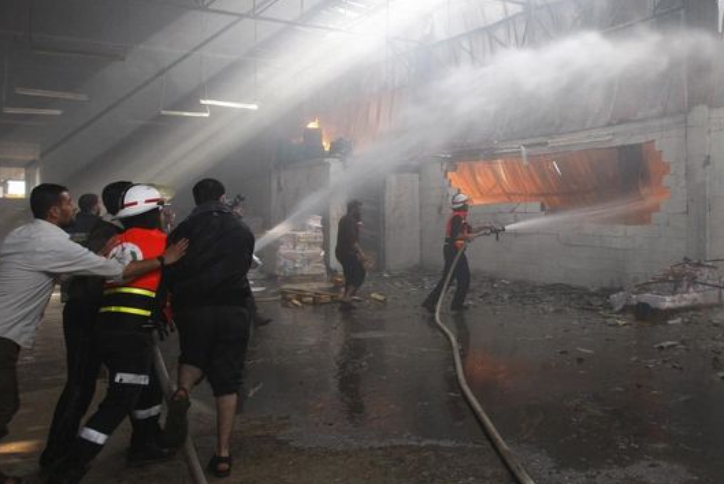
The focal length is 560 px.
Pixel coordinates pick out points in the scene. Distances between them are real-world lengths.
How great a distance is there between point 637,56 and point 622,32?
0.81 meters

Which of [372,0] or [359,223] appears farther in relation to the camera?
[372,0]

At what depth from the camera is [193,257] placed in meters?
3.24

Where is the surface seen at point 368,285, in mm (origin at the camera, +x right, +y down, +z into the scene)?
(141, 917, 11963)

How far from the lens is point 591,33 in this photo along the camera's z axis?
11.5 meters

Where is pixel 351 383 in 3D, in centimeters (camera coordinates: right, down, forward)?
(-11, 133, 529)

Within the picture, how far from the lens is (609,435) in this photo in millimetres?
4024

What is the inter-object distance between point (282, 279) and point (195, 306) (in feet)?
30.8

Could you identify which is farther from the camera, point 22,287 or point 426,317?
point 426,317

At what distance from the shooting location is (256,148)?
2135 centimetres

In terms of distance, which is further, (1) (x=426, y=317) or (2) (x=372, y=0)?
(2) (x=372, y=0)

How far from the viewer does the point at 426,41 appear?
15.8m

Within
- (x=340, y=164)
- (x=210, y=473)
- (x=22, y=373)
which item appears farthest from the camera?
(x=340, y=164)

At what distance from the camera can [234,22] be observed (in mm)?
15654

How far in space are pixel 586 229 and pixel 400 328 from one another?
4908mm

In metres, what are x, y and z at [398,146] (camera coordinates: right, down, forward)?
(1.02, -2.65, 15.39)

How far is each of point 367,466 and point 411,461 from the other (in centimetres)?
29

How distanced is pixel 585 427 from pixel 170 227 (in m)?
7.17

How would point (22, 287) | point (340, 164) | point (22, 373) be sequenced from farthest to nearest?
point (340, 164), point (22, 373), point (22, 287)

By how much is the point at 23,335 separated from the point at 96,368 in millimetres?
462

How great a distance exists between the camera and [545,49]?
12519 mm

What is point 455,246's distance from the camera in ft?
28.3

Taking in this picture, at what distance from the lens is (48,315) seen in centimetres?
891
